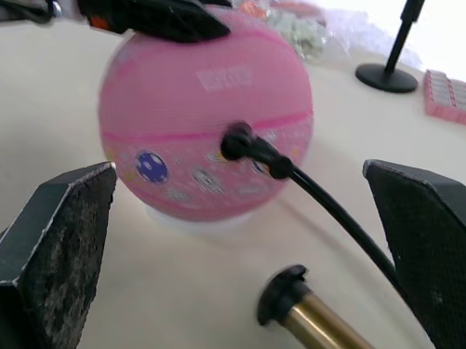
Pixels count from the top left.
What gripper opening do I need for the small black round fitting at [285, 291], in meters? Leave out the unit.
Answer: 0.02
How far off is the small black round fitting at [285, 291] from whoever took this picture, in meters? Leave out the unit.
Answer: 0.25
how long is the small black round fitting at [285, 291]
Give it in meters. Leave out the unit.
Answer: 0.05
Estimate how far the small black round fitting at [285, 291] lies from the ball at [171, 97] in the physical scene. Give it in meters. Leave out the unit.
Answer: 0.15
